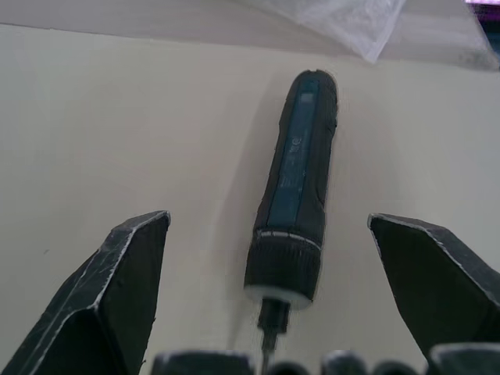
Operator: Teleop here, how wide is the screwdriver at [297, 187] so I can set the jaws, in centimetres? Format: JSON
Robot: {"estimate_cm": 3.5}
Operator: How far into the scene is the screwdriver at [297, 187], counting from the camera, in centimetres? Format: JSON
Robot: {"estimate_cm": 16.8}
